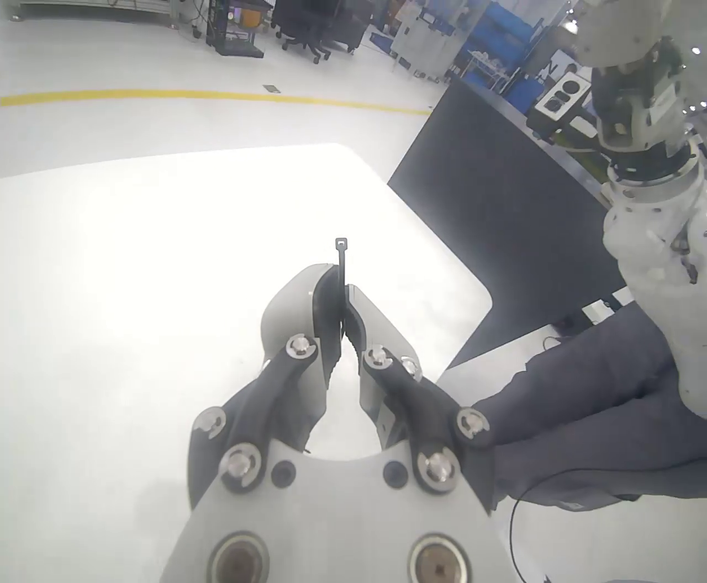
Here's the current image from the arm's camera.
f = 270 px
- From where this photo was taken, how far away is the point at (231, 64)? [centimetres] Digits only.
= 218.9
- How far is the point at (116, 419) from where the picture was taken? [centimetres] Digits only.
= 25.2
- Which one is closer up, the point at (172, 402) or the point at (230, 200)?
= point at (172, 402)
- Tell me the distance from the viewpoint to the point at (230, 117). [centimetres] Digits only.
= 177.8
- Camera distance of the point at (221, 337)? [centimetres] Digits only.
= 33.7
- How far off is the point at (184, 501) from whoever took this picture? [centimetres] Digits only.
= 24.1
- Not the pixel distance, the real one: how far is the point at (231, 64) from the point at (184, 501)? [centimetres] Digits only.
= 303.4
